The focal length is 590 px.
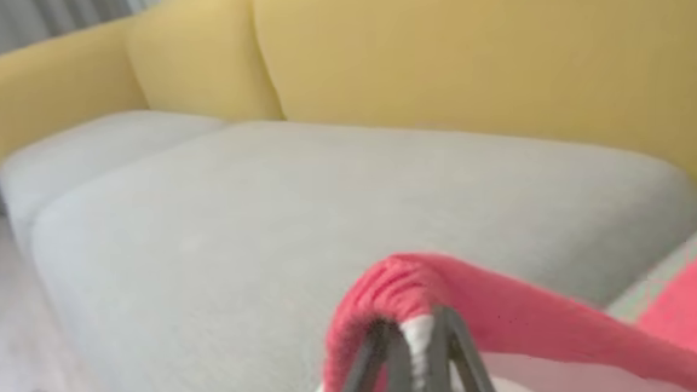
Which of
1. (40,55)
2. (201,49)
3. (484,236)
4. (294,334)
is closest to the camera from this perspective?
(294,334)

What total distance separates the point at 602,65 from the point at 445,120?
1.011 ft

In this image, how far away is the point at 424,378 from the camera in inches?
3.36

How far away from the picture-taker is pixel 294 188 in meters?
0.75

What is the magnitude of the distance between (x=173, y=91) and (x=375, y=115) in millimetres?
1162

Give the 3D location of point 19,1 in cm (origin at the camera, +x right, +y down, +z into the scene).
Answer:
(-150.9, -88.6, 301.9)

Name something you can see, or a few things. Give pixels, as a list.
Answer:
- garment (680,350)

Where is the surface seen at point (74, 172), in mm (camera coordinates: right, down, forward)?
(-623, -48, 1443)

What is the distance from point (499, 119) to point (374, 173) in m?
0.24

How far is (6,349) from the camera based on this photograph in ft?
4.96

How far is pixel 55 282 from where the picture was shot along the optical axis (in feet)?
2.99

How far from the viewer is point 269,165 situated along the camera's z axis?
901 millimetres

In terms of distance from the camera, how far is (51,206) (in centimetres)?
119.0

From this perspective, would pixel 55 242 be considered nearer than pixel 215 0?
Yes

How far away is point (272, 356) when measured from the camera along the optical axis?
0.43m

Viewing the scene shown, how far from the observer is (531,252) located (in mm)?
477

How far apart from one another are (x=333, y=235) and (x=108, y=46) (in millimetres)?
2101

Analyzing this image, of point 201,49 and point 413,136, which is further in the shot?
point 201,49
